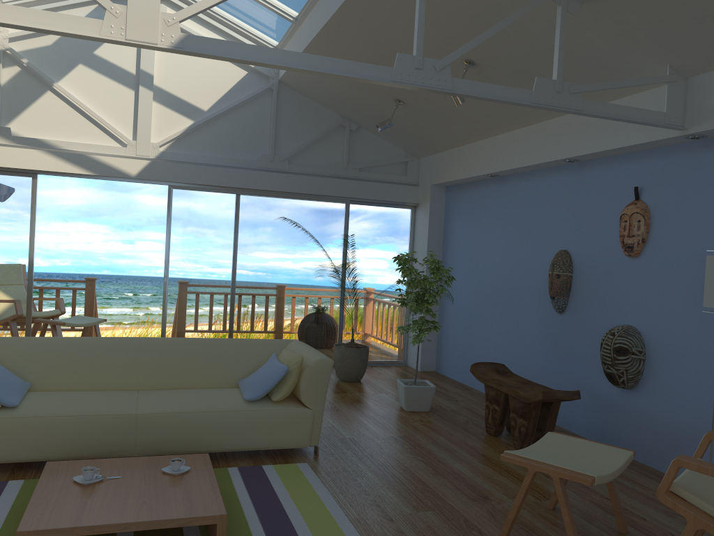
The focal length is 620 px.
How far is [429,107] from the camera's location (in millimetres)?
5951

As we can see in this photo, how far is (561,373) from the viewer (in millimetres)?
5176

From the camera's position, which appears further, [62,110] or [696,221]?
[62,110]

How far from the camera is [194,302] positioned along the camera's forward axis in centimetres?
680

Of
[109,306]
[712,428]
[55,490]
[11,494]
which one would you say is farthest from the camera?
[109,306]

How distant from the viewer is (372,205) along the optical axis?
7.47 meters

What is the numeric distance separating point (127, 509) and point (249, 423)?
4.22 feet

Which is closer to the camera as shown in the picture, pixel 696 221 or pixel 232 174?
pixel 696 221

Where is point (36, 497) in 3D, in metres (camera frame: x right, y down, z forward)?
(-1.39, 1.00, 2.68)

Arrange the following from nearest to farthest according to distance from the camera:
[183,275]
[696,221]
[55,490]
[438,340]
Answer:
[55,490]
[696,221]
[183,275]
[438,340]

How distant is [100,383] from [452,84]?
298 centimetres

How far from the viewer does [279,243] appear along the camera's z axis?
708 centimetres

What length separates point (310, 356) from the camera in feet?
13.7

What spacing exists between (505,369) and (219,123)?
4060 millimetres

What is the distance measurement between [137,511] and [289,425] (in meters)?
1.44

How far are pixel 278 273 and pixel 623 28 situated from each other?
4.48 meters

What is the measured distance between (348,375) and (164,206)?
7.98m

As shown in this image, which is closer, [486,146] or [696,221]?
[696,221]

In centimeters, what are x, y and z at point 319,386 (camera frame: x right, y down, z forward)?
(-24, 77, 405)

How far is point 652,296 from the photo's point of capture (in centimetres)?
429

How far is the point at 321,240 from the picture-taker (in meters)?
7.24

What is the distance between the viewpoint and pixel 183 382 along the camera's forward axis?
435 centimetres

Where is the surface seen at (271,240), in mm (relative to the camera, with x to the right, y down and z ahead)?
(-973, -314, 7047)
